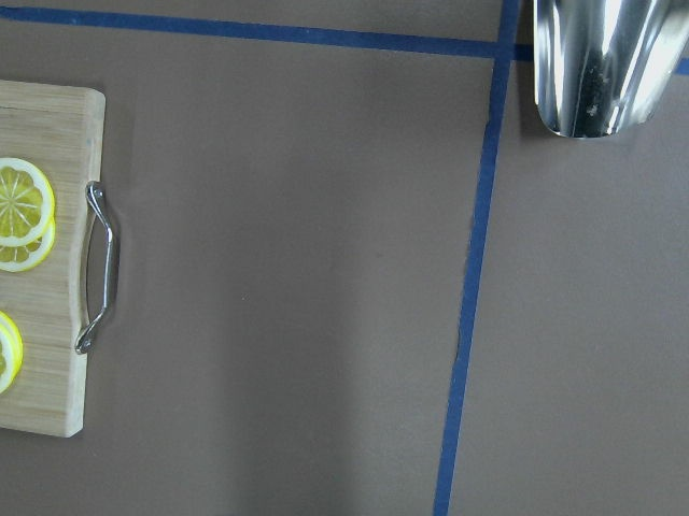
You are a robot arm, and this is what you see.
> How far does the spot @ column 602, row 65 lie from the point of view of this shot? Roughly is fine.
29cm.
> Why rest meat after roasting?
So it keeps more of its juices.
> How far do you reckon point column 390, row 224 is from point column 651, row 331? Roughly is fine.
18cm.
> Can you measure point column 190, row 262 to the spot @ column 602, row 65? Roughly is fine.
29cm.
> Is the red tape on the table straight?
The tape is straight, but it's blue.
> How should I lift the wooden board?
Hold it by its metal handle, support it underneath and keep it level so nothing slides off.
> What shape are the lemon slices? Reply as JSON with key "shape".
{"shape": "round"}
